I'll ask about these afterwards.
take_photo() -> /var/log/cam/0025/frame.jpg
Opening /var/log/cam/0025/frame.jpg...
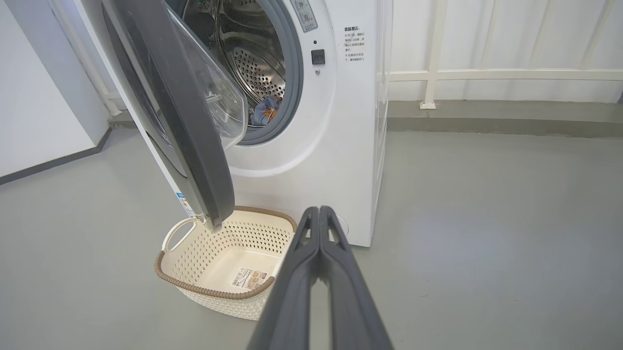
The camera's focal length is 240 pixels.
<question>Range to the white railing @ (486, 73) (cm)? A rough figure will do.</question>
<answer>99 centimeters.</answer>
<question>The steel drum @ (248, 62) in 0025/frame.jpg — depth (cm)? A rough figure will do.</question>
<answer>73 centimeters.</answer>
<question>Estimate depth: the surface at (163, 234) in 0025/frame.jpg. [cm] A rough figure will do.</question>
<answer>75 centimeters.</answer>
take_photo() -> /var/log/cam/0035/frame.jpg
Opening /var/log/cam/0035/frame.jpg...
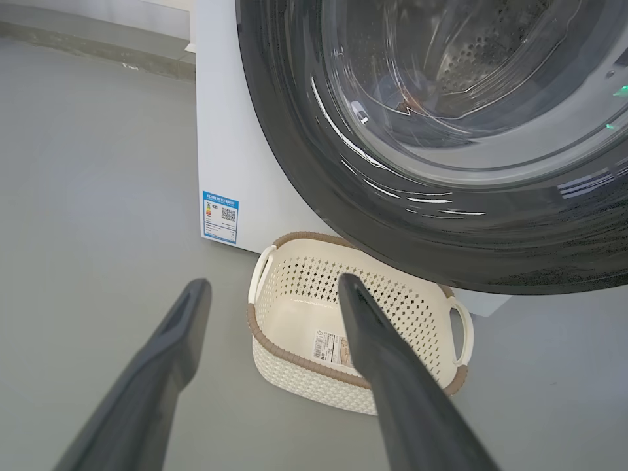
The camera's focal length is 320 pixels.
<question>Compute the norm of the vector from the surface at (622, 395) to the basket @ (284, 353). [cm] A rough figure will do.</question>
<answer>65 centimeters.</answer>
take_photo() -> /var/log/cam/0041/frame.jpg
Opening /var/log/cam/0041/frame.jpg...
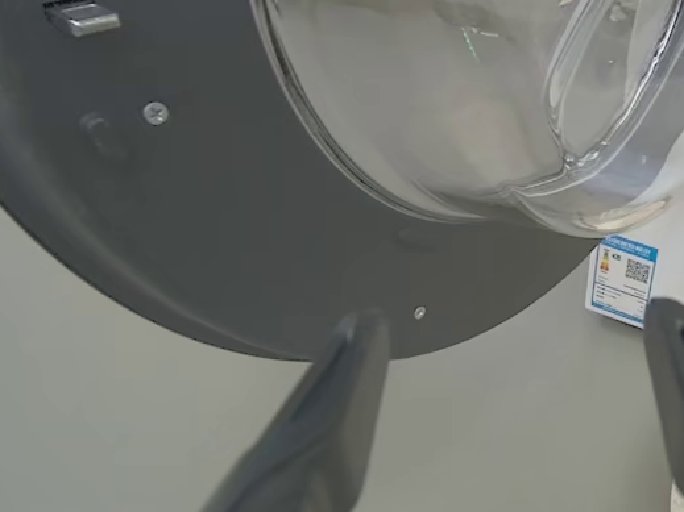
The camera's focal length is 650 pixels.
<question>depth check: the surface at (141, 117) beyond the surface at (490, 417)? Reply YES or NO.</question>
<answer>NO.</answer>
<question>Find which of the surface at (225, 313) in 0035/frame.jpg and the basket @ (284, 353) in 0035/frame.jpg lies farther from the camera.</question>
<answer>The surface at (225, 313) in 0035/frame.jpg.</answer>
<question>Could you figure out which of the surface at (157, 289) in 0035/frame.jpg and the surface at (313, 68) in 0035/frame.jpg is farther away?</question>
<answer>The surface at (157, 289) in 0035/frame.jpg.</answer>
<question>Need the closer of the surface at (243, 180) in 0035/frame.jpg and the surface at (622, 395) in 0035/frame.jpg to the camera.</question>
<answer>The surface at (243, 180) in 0035/frame.jpg.</answer>
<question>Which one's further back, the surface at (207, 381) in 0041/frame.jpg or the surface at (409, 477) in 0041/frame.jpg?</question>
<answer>The surface at (207, 381) in 0041/frame.jpg.</answer>
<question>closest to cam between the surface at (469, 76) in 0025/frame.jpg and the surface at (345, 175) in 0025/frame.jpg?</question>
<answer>The surface at (345, 175) in 0025/frame.jpg.</answer>
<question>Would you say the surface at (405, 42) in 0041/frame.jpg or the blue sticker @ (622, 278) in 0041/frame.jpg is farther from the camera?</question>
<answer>The blue sticker @ (622, 278) in 0041/frame.jpg.</answer>
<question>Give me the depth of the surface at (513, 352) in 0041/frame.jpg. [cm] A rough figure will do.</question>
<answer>68 centimeters.</answer>
